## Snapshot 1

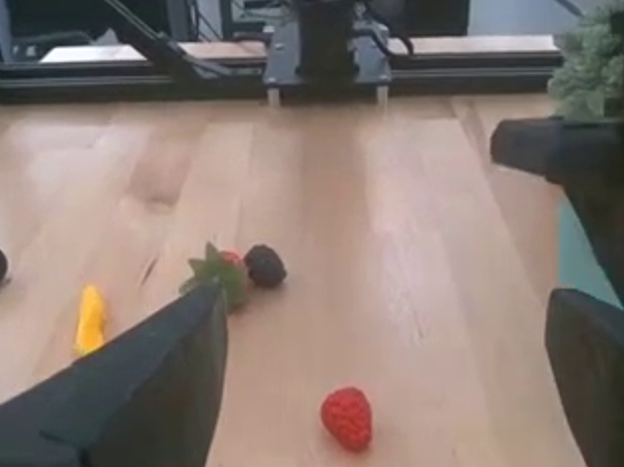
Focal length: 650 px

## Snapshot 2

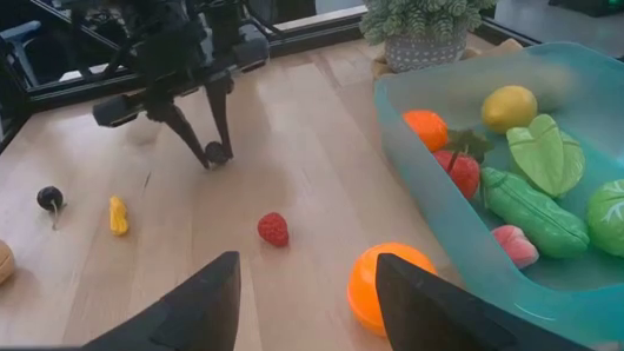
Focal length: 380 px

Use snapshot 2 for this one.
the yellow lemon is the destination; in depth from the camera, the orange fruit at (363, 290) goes farther
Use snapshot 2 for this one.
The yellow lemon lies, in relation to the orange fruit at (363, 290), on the right side of it in the image.
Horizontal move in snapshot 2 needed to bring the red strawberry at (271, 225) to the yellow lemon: right.
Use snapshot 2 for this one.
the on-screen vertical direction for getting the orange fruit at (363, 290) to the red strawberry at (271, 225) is up
